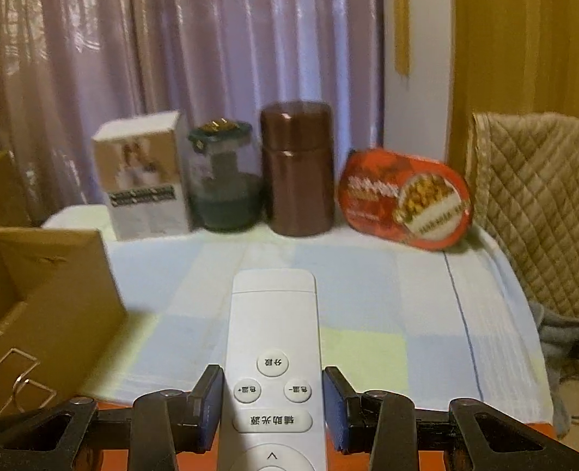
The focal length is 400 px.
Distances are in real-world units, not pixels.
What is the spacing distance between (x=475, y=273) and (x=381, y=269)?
0.448ft

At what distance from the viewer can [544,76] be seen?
560 mm

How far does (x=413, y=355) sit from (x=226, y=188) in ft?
1.22

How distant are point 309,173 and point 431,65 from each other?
0.36m

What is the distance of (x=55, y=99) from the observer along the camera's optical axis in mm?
1479

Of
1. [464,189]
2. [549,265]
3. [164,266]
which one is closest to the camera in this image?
[464,189]

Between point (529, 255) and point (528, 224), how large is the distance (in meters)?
0.06

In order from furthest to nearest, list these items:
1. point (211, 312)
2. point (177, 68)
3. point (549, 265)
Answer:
point (177, 68)
point (549, 265)
point (211, 312)

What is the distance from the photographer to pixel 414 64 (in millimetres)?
852

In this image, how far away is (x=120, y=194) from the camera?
611 mm

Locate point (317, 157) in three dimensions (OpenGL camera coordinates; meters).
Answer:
(0.041, 0.114, -0.589)

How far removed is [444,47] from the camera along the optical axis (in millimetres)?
618

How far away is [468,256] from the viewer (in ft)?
1.84

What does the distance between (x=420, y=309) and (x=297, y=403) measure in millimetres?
385

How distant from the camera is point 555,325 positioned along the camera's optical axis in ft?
2.17

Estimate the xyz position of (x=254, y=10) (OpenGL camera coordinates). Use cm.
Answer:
(-11.5, 79.4, -127.7)

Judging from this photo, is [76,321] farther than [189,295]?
No

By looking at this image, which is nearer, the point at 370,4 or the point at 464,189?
the point at 464,189

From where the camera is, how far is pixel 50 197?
5.686 ft

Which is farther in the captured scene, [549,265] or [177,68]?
[177,68]

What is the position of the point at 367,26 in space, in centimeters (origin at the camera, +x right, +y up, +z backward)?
(27.4, 72.8, -127.0)

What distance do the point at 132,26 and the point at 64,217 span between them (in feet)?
3.12

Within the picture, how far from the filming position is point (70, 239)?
0.43 metres
